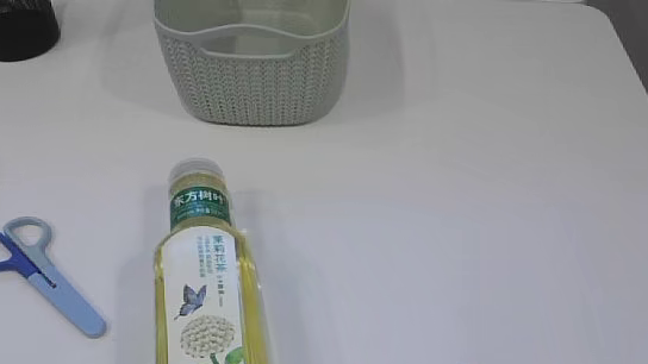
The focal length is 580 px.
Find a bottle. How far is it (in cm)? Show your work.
Location: (213, 327)
Edges: (157, 319), (262, 308)
Span in pixels = sqrt((262 - 157)^2 + (319 - 308)^2) = 106 px
Physical span ≈ 6.0 cm
Distance = focal length * physical span / span in pixels = 580 * 6.0 / 106 = 32.8 cm
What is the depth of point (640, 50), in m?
0.677
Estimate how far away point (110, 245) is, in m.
0.423
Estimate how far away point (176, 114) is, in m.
0.514
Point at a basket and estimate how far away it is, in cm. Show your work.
Location: (251, 64)
Edges: (166, 63), (347, 63)
Span in pixels = 347 - 166 = 181 px
Physical span ≈ 14.6 cm
Distance = focal length * physical span / span in pixels = 580 * 14.6 / 181 = 46.8 cm
